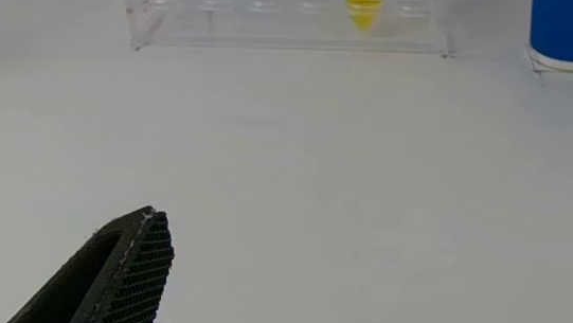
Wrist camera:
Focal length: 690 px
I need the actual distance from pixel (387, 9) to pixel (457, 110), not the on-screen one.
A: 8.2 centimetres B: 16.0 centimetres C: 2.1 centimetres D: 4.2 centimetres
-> B
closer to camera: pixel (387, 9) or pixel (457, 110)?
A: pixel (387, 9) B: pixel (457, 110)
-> B
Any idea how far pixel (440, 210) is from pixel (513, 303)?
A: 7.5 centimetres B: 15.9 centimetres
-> A
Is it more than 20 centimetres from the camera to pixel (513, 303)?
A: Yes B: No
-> A
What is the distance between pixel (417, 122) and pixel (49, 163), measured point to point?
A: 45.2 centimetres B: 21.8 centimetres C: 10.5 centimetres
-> B
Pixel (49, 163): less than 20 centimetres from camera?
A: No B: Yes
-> A
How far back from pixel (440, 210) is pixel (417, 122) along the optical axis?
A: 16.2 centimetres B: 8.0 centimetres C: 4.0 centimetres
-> B
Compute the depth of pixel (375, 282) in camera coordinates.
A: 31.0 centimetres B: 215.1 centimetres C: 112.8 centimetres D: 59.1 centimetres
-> A
